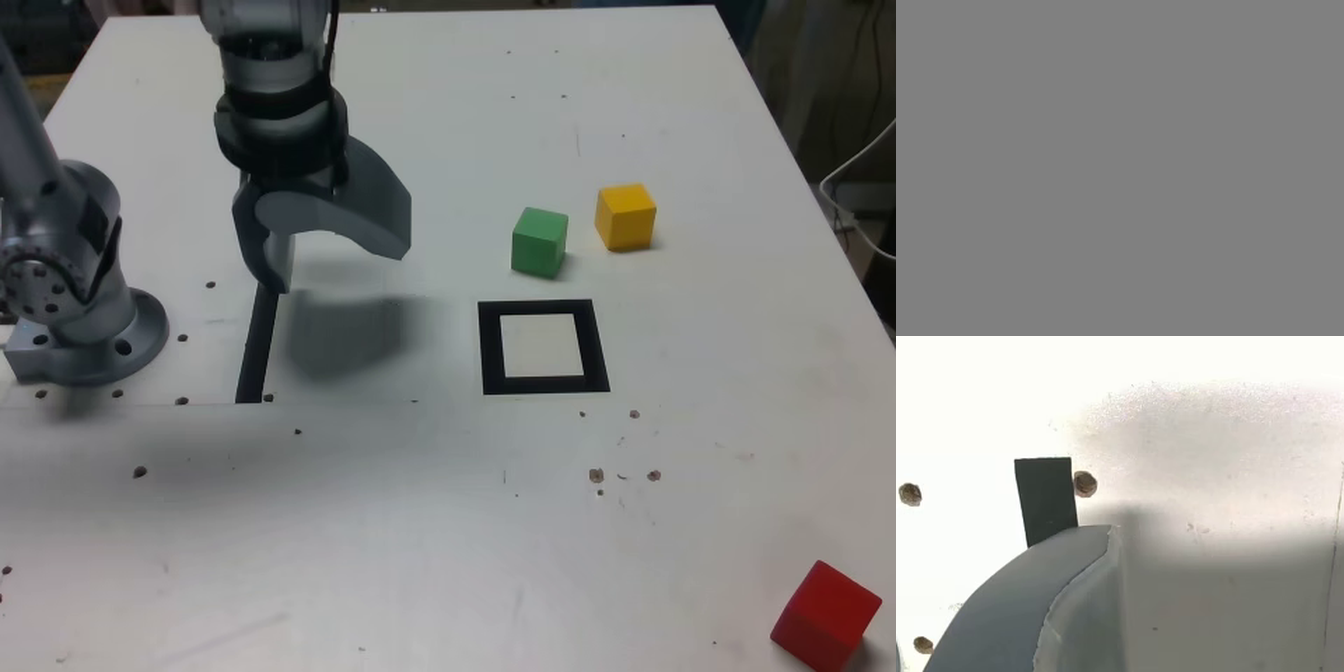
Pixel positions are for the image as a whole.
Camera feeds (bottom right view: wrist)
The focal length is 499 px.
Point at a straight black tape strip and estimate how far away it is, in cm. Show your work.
Location: (1044, 499)
Opposite edges: (1020, 503), (1075, 497)
Apparent size = √((1075 − 1020)² + (503 − 497)²) = 55 px
Physical size ≈ 2.0 cm
Distance from the camera = focal length × physical size / apparent size = 499 × 2.0 / 55 = 18.1 cm
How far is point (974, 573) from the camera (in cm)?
19.3
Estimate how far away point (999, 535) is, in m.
0.18
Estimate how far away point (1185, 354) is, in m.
0.15
